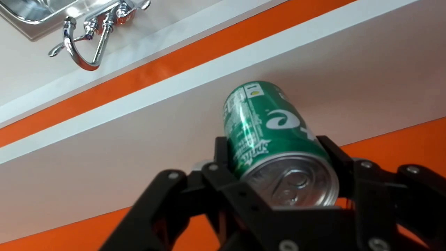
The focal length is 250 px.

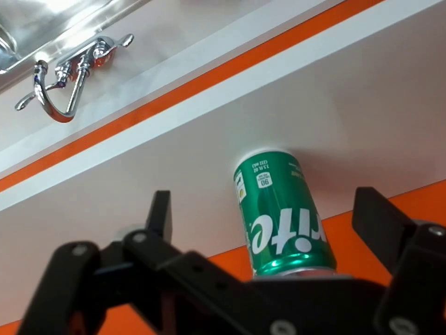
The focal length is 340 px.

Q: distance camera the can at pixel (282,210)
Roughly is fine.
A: 236 mm
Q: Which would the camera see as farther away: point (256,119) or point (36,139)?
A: Point (36,139)
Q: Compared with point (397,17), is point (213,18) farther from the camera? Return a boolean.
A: True
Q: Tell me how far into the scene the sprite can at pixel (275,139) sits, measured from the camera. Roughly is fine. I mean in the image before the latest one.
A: 136 mm
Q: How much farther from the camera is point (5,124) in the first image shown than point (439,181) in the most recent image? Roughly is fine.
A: 465 mm
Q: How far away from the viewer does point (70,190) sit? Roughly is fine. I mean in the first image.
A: 350 mm
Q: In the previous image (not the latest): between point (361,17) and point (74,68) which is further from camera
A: Point (74,68)
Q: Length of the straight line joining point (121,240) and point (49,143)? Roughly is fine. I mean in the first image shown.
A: 237 mm
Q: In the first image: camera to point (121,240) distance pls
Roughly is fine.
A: 81 mm
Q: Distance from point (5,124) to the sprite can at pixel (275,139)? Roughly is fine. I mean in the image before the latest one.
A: 993 mm
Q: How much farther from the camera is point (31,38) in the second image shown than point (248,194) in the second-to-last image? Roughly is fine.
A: 660 mm
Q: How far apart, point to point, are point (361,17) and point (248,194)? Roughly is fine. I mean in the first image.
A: 173 mm
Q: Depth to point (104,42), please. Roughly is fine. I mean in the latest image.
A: 694 mm
